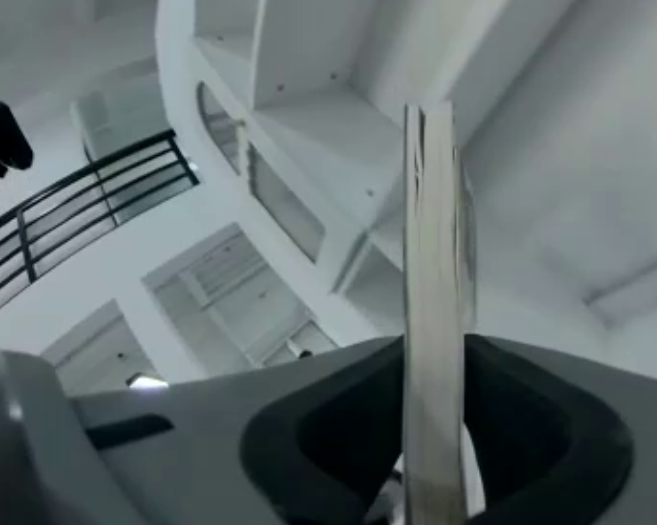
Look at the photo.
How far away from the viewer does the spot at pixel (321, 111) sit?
53.0 cm from the camera.
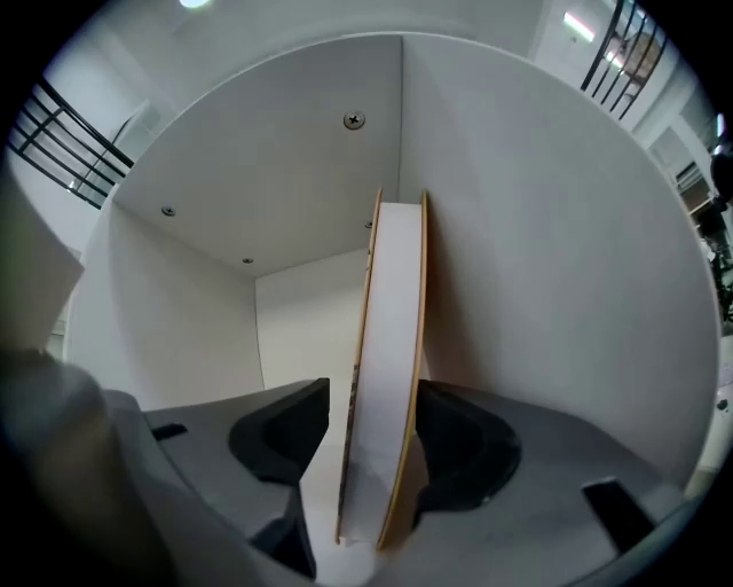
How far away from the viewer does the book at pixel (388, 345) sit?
8.5 cm from the camera.
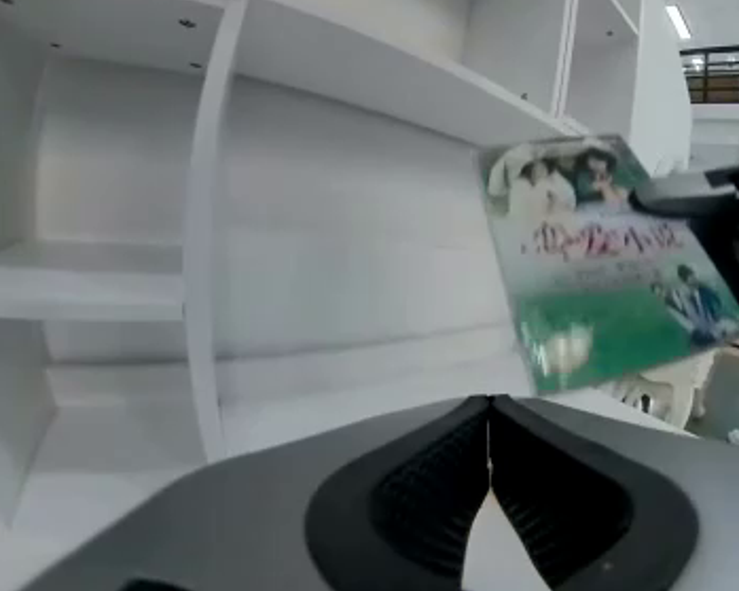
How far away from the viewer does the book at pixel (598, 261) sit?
16.0 cm from the camera.
